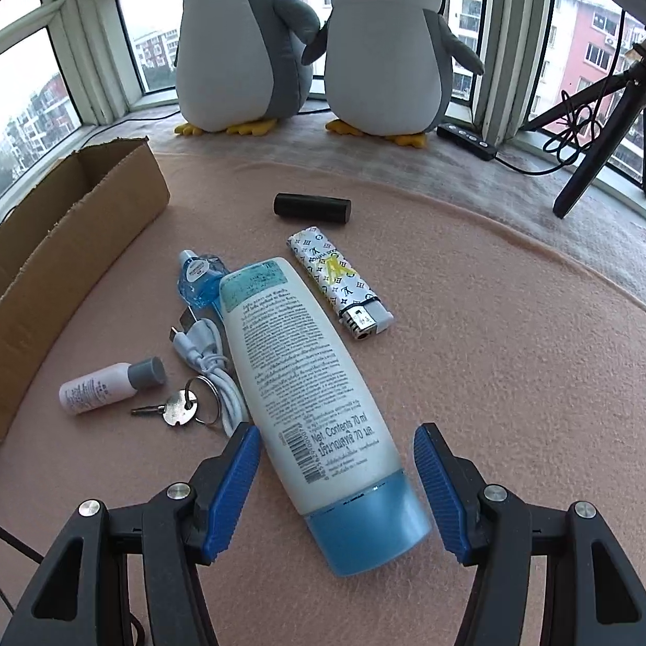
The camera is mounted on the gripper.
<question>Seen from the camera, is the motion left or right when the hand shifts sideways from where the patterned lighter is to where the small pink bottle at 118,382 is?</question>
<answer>Left</answer>
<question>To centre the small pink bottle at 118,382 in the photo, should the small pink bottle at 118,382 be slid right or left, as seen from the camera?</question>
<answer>Right</answer>
